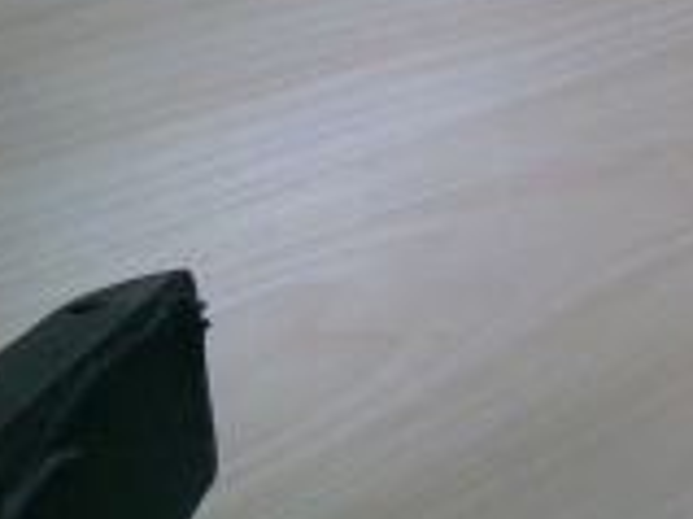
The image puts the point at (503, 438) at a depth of 27.6 centimeters.
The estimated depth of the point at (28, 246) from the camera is 26.5 centimeters.
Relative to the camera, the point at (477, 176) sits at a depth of 28.9 centimeters.
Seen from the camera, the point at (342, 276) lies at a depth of 27.7 centimeters.
